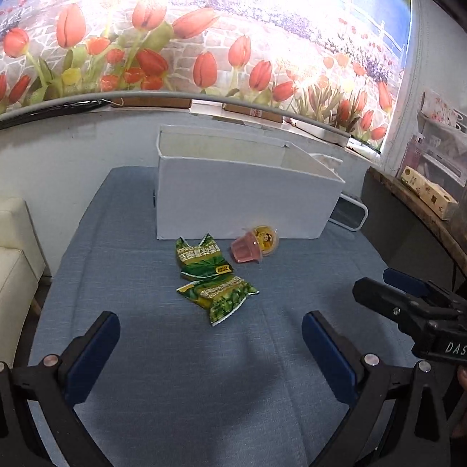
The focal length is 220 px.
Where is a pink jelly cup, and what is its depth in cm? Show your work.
Pixel: (245, 248)
Opposite edges: (232, 254), (258, 244)
Apparent span = √((258 − 232)² + (254 − 244)²) = 28 px
Physical span ≈ 3.6 cm
Depth = focal length × physical span ÷ apparent span = 220 × 3.6 ÷ 28 = 28.3 cm
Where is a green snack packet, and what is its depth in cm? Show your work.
Pixel: (203, 261)
Opposite edges: (178, 262), (220, 251)
Apparent span = √((220 − 178)² + (262 − 251)²) = 43 px
Physical span ≈ 5.1 cm
Depth = focal length × physical span ÷ apparent span = 220 × 5.1 ÷ 43 = 26.1 cm
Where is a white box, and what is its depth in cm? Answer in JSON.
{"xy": [223, 182], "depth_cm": 26.2}
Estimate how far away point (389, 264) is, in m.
1.109
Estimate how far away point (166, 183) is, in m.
0.247
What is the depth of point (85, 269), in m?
0.239
